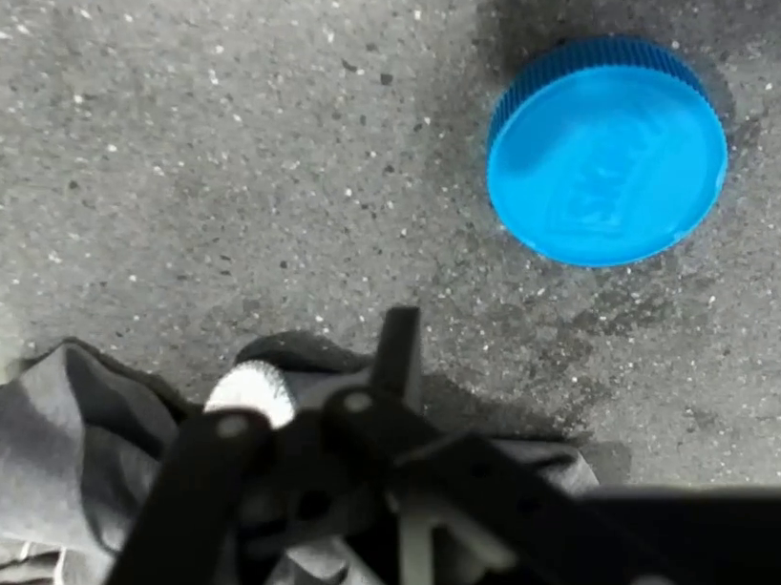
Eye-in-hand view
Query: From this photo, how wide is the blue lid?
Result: 7.1 centimetres
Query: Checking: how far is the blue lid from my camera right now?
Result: 20.9 centimetres
